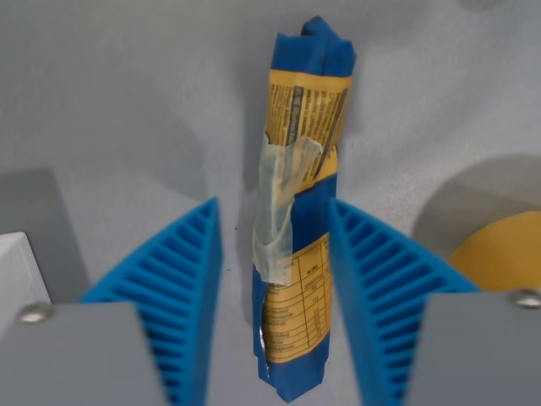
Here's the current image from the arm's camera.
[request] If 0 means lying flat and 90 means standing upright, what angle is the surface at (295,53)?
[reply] about 51 deg
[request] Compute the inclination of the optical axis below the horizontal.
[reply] about 69 deg
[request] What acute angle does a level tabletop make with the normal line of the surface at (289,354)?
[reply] about 69 deg
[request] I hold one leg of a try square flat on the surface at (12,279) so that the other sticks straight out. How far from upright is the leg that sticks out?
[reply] about 88 deg
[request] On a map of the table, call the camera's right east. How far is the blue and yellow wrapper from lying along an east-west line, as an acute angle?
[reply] about 89 deg
